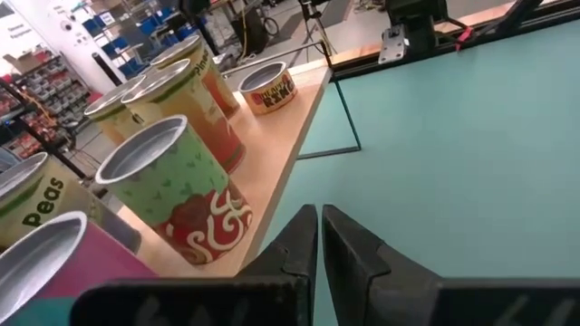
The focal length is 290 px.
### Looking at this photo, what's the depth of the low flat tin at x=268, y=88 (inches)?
I'd estimate 13.0 inches.

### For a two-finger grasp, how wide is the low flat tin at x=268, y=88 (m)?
I'd estimate 0.060 meters.

